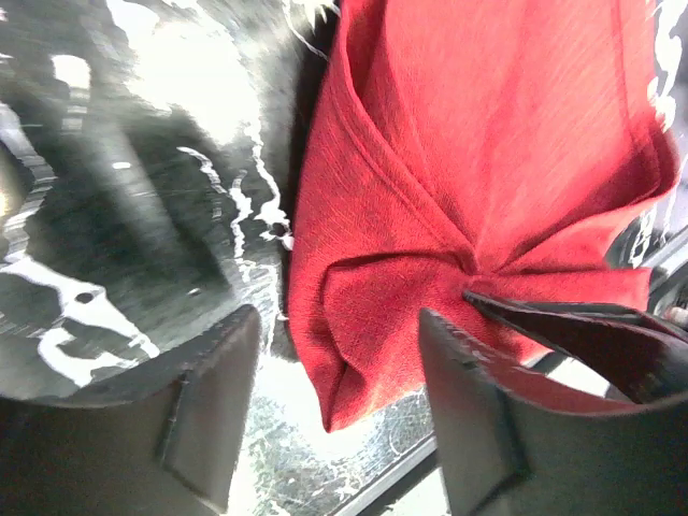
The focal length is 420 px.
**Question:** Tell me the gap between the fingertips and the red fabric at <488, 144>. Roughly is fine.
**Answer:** about 11 centimeters

